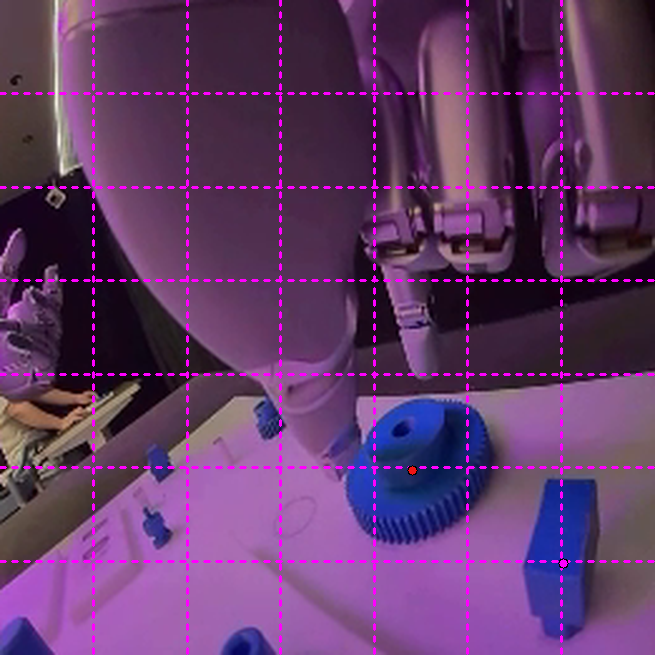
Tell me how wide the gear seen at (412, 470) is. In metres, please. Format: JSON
{"value_m": 0.054}
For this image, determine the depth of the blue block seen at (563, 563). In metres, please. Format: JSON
{"value_m": 0.049}
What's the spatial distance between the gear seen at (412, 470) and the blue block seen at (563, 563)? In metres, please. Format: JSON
{"value_m": 0.061}
